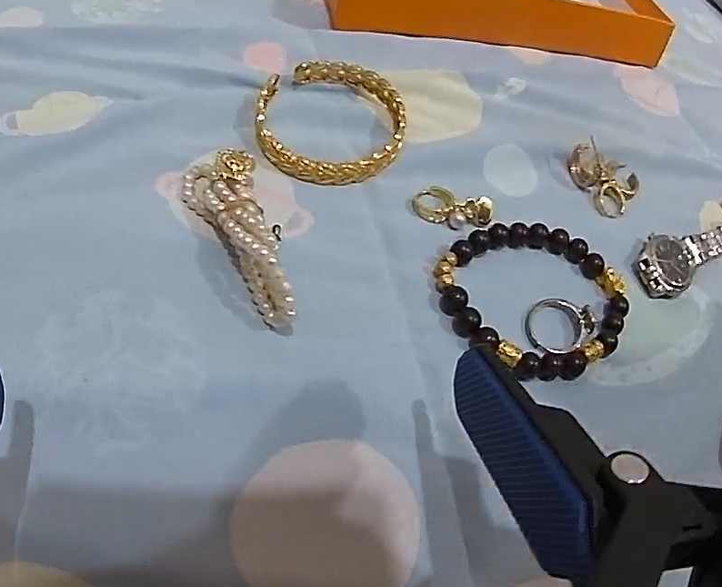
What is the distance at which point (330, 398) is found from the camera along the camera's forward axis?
0.494ft

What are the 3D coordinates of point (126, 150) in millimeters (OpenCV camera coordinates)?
(-82, -50, 181)

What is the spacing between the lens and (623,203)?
0.697 ft

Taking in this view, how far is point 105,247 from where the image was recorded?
15.9 cm

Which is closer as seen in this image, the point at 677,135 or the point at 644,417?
the point at 644,417

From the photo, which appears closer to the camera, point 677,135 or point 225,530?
point 225,530

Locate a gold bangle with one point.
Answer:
(332, 126)

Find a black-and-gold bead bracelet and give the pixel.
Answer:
[534,296]

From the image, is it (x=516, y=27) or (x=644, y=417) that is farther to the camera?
(x=516, y=27)

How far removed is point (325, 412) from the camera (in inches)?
5.83

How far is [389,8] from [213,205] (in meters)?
0.139

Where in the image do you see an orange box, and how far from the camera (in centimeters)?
(486, 0), 23.9 centimeters

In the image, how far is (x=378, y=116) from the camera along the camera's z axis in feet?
0.702

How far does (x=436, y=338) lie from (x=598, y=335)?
5.7 cm

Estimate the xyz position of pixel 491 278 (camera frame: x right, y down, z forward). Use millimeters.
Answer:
(44, -4, 183)

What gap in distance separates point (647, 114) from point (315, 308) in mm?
213

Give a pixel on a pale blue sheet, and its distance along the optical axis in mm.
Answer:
(78, 108), 187 mm

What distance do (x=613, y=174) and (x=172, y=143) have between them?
0.182 m

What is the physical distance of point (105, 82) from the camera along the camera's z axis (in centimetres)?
19.7

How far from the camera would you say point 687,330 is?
7.35 inches

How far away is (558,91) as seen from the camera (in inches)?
9.77
